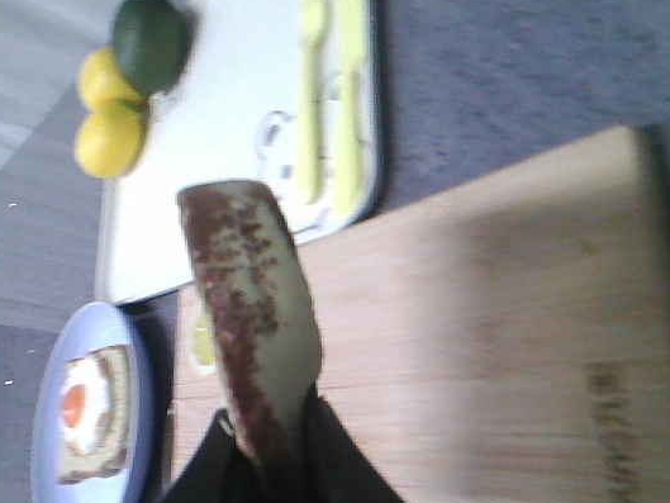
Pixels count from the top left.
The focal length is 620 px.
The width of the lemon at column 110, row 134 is 8 cm.
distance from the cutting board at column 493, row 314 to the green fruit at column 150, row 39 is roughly 40 cm
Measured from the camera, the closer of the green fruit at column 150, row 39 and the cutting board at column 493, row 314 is the cutting board.
